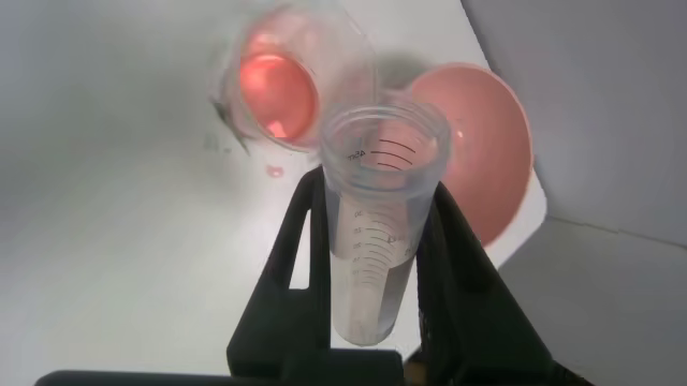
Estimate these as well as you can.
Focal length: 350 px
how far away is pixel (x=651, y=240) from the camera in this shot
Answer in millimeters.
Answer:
I'd estimate 340 mm.
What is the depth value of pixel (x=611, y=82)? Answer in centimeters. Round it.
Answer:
About 28 cm from the camera.
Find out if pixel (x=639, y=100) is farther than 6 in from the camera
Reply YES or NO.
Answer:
YES
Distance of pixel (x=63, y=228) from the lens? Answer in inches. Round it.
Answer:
It's roughly 9 in from the lens.
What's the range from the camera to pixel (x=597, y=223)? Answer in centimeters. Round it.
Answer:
It's 38 cm away.
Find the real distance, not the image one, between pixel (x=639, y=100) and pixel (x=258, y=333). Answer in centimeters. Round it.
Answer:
My estimate is 34 cm.
